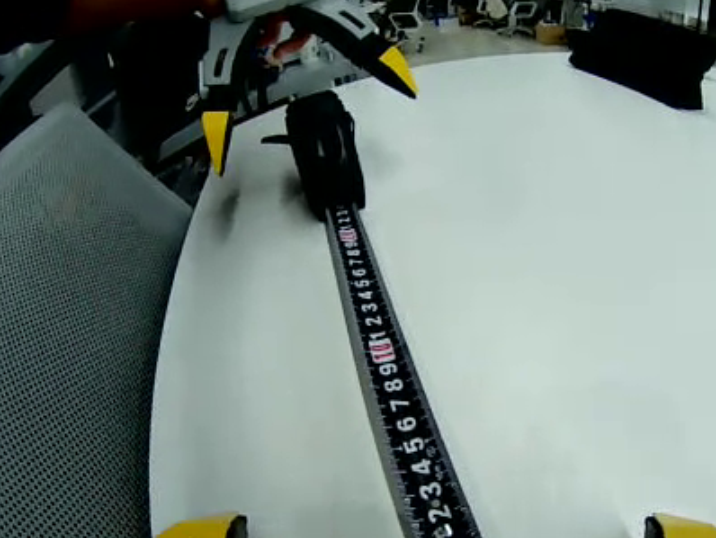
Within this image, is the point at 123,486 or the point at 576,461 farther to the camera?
the point at 123,486

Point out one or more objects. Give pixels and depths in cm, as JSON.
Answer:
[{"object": "case", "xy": [322, 139], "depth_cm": 25.7}]

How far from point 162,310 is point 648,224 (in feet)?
1.265

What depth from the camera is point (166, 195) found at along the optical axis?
374 millimetres

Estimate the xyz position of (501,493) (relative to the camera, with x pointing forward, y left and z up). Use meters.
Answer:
(0.121, -0.053, -0.086)

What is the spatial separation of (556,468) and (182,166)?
1.747 meters

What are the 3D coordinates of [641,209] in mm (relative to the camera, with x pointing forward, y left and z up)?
(218, -197, 53)

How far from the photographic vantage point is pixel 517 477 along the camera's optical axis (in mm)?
123

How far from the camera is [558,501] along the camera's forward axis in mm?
111

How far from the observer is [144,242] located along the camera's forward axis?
329 millimetres

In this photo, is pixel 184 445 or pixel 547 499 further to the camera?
pixel 184 445

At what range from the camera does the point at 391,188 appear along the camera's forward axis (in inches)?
11.79

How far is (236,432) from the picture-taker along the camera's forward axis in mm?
176

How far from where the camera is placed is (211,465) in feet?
0.544

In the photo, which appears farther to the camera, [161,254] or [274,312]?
[161,254]

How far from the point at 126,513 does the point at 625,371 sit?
28.8 centimetres

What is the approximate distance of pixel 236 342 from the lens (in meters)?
0.222

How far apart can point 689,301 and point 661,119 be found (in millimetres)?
318
